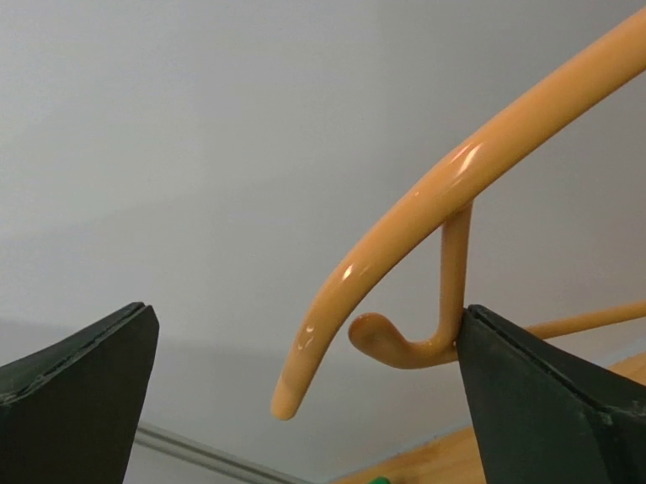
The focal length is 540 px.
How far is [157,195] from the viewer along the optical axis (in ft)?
1.859

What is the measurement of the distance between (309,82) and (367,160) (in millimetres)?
94

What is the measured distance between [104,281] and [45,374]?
2.055 ft

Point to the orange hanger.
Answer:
(428,200)

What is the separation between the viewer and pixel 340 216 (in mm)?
568

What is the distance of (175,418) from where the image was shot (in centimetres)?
92.3

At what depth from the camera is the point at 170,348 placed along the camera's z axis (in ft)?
2.513

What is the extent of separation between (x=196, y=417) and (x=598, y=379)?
0.903 meters

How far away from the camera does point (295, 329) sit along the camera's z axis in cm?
70.9

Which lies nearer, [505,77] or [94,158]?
[505,77]

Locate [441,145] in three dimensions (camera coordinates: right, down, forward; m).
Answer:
(0.107, -0.088, 0.498)

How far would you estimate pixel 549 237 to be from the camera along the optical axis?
56.4cm

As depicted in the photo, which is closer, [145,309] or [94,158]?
[145,309]

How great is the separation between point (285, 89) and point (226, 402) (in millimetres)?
565

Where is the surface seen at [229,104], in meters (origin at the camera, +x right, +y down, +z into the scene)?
(-0.084, -0.123, 0.487)

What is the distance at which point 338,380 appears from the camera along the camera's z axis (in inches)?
31.01

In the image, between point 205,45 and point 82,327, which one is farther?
point 82,327

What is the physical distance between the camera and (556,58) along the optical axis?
1.422ft
